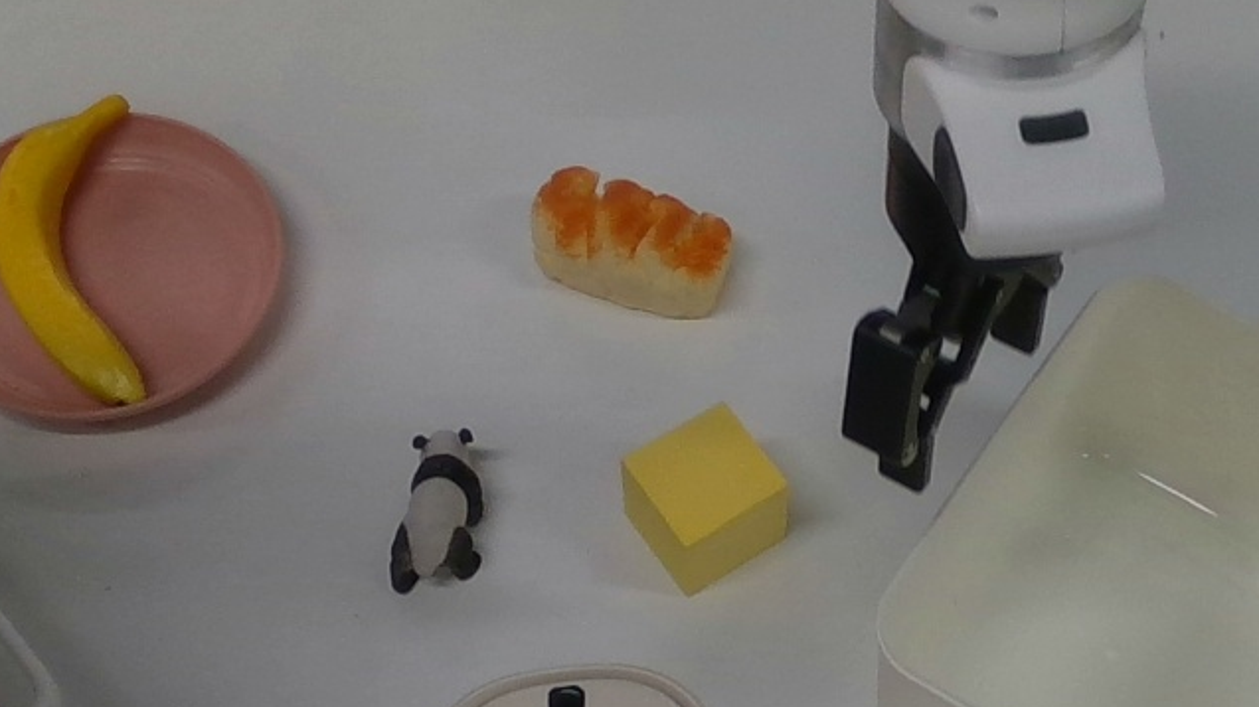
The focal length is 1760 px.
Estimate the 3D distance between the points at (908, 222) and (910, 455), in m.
0.107
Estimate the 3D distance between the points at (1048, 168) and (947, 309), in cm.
10.9
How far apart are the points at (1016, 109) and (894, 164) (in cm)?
8.0
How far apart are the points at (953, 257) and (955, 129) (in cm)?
8.4
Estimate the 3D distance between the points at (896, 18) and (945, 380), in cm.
15.5
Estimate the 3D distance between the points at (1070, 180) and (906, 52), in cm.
7.1
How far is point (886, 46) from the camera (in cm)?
58.0
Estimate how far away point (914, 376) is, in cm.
64.9
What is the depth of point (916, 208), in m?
0.627
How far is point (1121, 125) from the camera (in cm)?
55.4
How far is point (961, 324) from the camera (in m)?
0.670
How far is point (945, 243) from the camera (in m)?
0.629
